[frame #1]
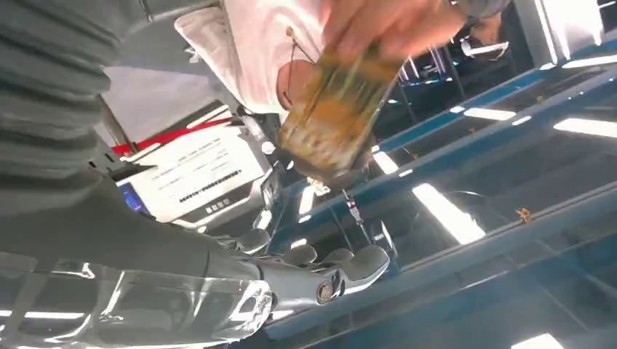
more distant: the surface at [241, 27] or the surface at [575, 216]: surface at [575, 216]
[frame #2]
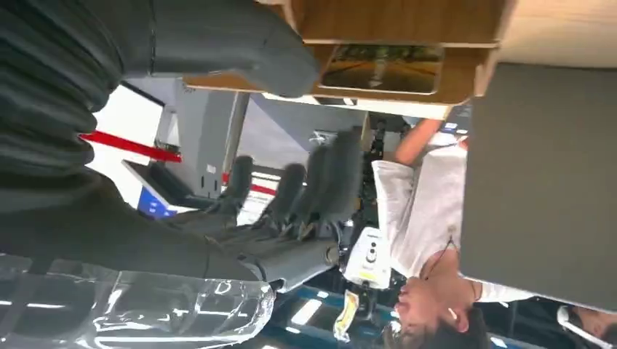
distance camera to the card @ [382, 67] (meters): 0.16
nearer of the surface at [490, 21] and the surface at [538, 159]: surface at [490, 21]
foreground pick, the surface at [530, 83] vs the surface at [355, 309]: surface at [530, 83]
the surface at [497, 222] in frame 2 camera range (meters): 0.27
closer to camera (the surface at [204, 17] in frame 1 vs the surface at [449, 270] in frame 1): surface at [204, 17] in frame 1
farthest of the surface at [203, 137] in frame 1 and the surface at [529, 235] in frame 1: surface at [203, 137] in frame 1
